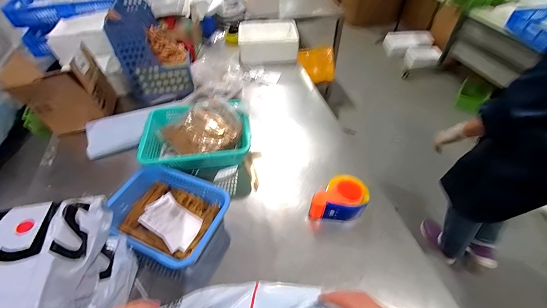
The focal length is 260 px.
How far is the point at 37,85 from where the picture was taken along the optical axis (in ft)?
2.898

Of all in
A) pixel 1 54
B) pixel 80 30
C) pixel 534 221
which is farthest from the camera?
pixel 1 54

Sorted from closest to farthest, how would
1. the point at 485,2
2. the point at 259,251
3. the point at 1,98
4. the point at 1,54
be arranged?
1. the point at 259,251
2. the point at 485,2
3. the point at 1,98
4. the point at 1,54

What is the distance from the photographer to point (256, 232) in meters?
0.750

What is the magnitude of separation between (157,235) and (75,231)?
0.753 feet

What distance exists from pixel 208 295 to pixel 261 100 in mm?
925

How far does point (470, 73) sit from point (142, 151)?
234.8cm

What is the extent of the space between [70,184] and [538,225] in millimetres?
2098

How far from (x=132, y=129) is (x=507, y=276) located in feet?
6.418

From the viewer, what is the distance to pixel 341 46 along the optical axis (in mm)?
2639

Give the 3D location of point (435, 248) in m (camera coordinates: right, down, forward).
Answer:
(0.827, 0.484, 1.354)

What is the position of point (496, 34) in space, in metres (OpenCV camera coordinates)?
(1.411, -0.755, 1.675)

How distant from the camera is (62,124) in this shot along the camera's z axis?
0.974 meters

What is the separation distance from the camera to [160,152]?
2.859ft

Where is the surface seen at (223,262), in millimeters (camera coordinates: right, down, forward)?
(-134, 289, 708)

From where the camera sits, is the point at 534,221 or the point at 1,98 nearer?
the point at 534,221

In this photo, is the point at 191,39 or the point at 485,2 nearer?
the point at 191,39

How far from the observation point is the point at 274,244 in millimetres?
726

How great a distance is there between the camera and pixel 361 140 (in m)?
1.862

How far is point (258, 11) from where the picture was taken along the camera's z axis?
1.646 metres

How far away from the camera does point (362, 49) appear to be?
2572 mm

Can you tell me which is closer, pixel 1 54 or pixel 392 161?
pixel 392 161

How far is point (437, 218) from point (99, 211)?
1.511 meters
